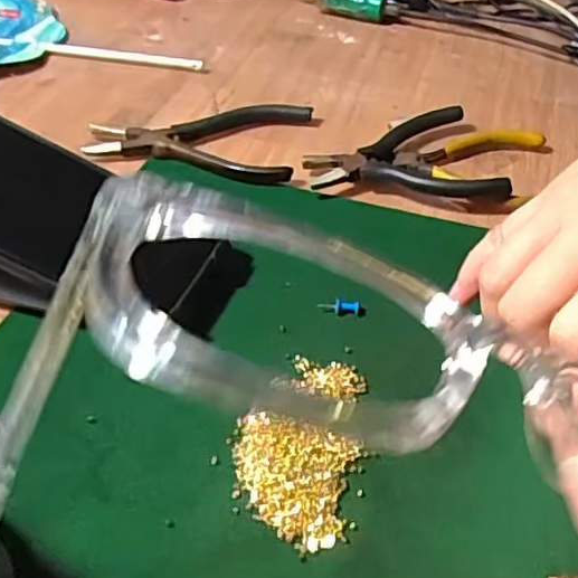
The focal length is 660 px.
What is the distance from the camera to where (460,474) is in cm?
29.5

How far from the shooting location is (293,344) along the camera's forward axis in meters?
0.348

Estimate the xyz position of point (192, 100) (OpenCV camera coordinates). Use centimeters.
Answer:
(-6.7, -14.0, 49.3)

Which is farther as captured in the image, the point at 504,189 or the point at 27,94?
the point at 27,94

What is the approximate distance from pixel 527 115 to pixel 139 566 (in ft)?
1.292

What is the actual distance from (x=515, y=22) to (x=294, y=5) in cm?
20.8

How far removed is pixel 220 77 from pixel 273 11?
0.129 meters

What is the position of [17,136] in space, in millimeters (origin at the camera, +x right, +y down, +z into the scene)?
(-138, -83, 376)

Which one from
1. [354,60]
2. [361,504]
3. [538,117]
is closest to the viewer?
[361,504]

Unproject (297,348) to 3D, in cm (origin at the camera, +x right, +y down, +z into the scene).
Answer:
(0.7, 2.9, 34.7)

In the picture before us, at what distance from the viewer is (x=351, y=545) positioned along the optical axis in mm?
284

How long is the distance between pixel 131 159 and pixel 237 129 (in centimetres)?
7.3

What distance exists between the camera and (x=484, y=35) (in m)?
0.553

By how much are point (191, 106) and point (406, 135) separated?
0.156 m

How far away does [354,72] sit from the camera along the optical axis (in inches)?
20.36

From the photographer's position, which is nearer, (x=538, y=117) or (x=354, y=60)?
(x=538, y=117)

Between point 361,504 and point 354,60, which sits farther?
point 354,60

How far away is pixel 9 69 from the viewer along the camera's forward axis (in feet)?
1.715

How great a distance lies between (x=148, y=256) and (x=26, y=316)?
0.070 meters

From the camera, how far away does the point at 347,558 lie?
0.281m

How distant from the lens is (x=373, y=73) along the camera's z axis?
0.518m

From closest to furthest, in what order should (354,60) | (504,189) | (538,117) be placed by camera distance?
(504,189), (538,117), (354,60)

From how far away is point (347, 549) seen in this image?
28.3cm
